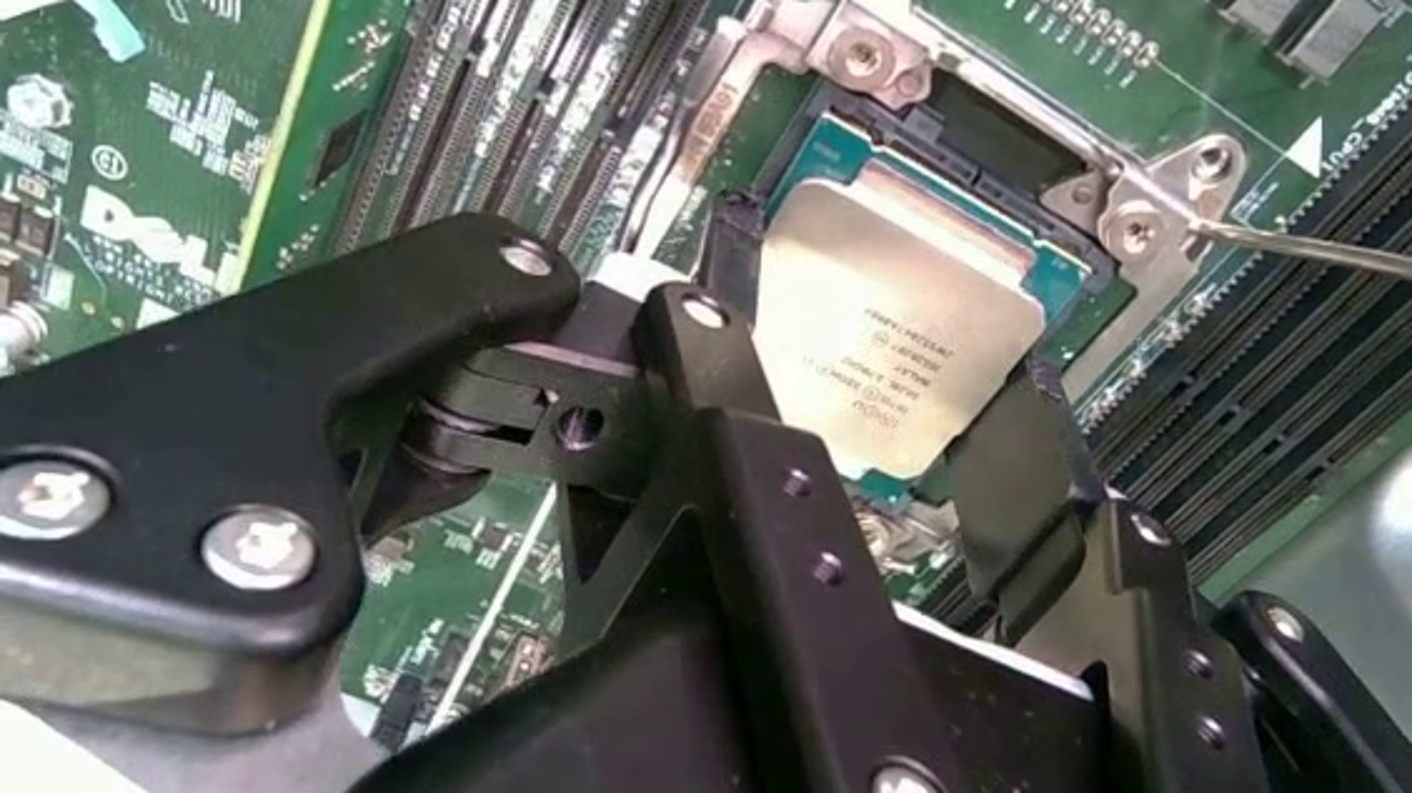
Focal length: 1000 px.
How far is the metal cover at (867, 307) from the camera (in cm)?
15.6
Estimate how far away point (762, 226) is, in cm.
13.8
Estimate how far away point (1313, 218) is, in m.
0.144
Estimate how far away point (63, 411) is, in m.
0.064
